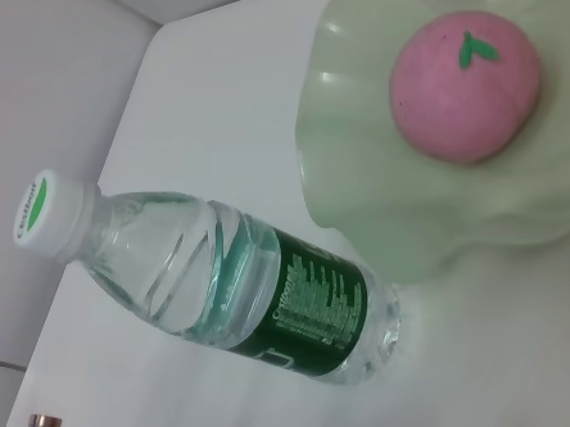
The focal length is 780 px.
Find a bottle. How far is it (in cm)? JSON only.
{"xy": [224, 281], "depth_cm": 31.3}
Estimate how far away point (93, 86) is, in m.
0.73
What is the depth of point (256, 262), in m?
0.32
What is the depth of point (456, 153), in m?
0.35
